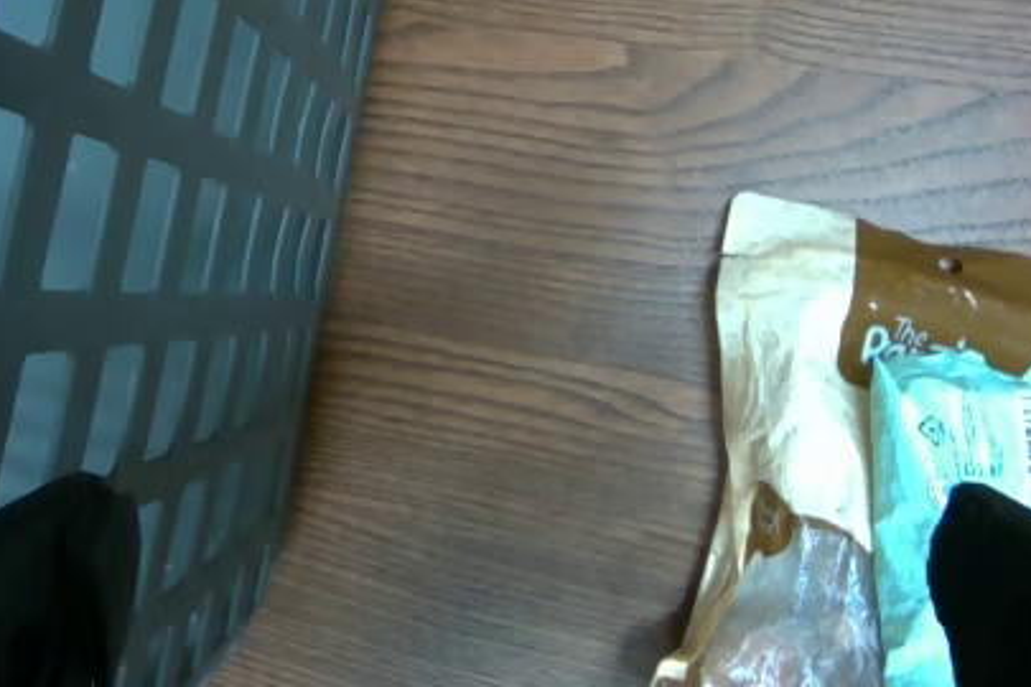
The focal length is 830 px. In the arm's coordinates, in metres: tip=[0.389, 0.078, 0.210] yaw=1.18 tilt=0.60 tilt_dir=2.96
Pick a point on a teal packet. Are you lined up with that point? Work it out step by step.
Teal packet: at (976, 423)
Where the gripper would land if it went straight down: (595, 394)
Error right in the image ≈ 0.116 m
Error up in the image ≈ -0.004 m
Image right, in the arm's axes = (cos(yaw), sin(yaw)) = (cos(1.18), sin(1.18)) = (0.381, 0.925)
Image up, in the arm's axes = (-sin(yaw), cos(yaw)) = (-0.925, 0.381)
Move = error right · image right + error up · image up = 0.116 · (0.381, 0.925) + (-0.004) · (-0.925, 0.381) = (0.048, 0.106) m
Goal = tip + move = (0.389, 0.078) + (0.048, 0.106) = (0.437, 0.184) m
Length of the move = √(0.048² + 0.106²) = 0.116 m
Lined up (within 0.02 m)? 0.116 ≥ 0.02, so no
